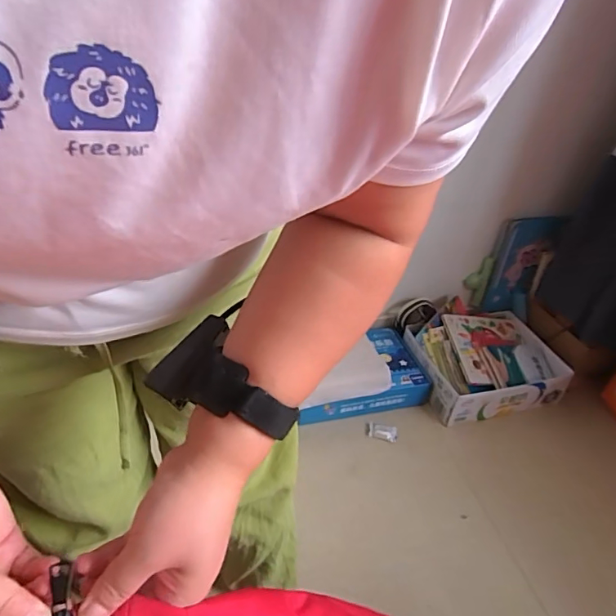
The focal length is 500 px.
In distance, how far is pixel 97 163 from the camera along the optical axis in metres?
0.172

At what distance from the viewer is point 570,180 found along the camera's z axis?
1.194m

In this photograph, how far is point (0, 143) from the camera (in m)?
0.153

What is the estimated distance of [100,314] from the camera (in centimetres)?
34.0

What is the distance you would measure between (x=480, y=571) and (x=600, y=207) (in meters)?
0.860

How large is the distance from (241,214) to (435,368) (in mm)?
1107

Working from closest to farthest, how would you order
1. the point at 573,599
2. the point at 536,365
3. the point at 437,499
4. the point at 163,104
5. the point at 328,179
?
the point at 163,104 → the point at 328,179 → the point at 573,599 → the point at 437,499 → the point at 536,365

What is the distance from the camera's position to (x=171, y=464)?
12.12 inches

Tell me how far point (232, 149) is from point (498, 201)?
1.251 m

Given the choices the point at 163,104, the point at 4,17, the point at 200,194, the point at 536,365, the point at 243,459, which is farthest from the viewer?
the point at 536,365

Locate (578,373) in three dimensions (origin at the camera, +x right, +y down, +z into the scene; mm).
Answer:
(722, 176, 1327)

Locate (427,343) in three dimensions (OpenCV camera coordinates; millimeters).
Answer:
(313, 93, 1296)

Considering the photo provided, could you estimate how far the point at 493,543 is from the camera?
970 millimetres

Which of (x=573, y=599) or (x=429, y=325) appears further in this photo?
(x=429, y=325)

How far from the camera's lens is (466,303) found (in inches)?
56.89

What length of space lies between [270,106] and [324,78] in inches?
0.83

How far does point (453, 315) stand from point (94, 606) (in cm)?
120.8

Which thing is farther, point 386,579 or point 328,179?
point 386,579

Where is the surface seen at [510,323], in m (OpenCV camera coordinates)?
(0.585, 0.044, 1.435)

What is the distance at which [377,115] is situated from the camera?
19.1 centimetres

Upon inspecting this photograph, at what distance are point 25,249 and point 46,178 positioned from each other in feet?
0.163

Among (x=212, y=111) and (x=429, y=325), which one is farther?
(x=429, y=325)

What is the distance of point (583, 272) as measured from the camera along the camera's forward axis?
1258 mm
